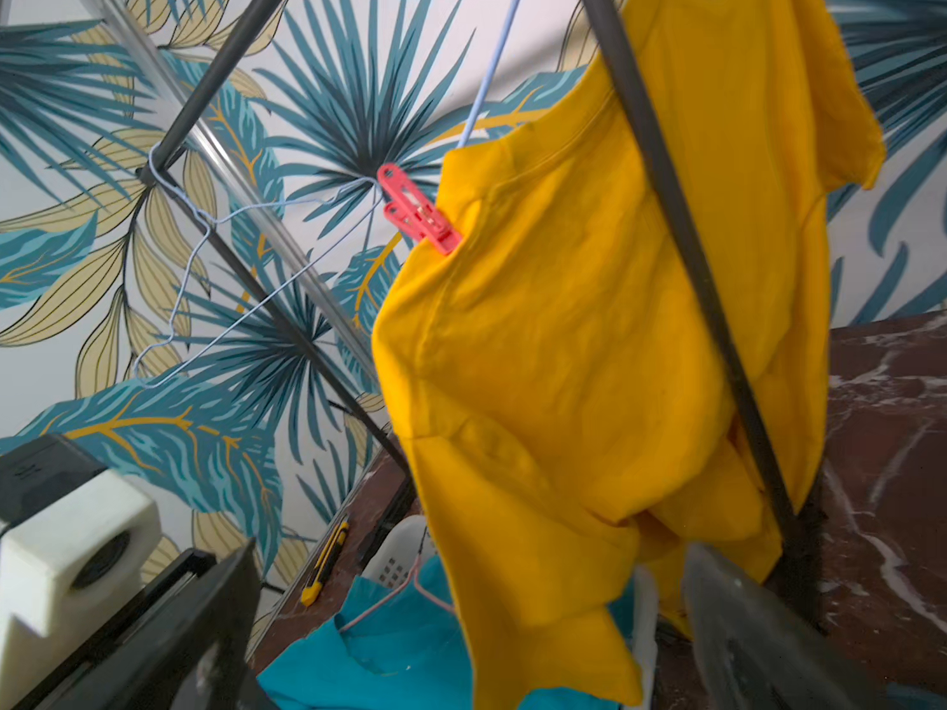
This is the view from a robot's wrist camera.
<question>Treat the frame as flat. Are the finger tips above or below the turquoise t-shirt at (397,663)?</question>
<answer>Above.</answer>
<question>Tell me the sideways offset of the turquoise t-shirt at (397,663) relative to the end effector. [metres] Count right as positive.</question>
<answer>-0.072</answer>
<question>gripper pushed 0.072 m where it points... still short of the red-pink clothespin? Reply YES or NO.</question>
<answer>YES.</answer>
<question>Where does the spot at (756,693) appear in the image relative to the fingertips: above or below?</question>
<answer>Below.</answer>
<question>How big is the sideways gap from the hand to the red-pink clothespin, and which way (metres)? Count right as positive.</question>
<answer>-0.019</answer>
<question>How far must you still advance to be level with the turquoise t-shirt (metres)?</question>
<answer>0.171</answer>
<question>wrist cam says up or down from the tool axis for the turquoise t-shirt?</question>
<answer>down</answer>
